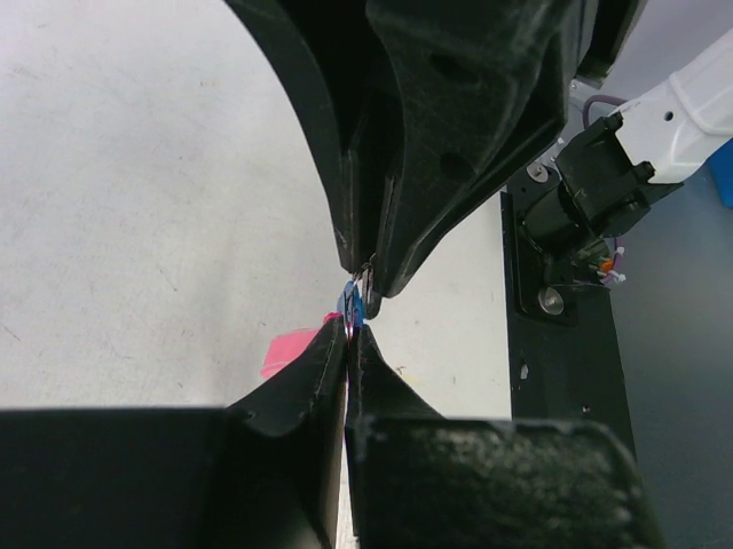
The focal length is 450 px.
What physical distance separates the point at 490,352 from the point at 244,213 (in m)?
0.245

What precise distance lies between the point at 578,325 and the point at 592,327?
1.8cm

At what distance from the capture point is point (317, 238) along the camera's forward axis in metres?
0.386

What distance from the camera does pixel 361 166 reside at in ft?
0.373

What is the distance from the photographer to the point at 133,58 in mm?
396

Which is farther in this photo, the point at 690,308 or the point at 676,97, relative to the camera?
the point at 690,308

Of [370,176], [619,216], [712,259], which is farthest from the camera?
[712,259]

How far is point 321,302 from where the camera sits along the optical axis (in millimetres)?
363

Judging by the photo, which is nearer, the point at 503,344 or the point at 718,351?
the point at 503,344

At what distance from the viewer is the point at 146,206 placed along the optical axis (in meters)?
0.345

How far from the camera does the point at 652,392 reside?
449 millimetres

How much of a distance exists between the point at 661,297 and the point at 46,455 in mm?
604

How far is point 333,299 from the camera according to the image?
0.368m

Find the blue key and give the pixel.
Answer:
(352, 305)

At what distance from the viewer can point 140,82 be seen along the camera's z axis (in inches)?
15.29

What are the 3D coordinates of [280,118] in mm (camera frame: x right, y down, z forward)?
(-79, -153, 425)

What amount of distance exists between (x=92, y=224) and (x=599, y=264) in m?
0.481

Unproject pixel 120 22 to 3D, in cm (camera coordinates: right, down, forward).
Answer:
(-22.3, -23.6, 40.8)
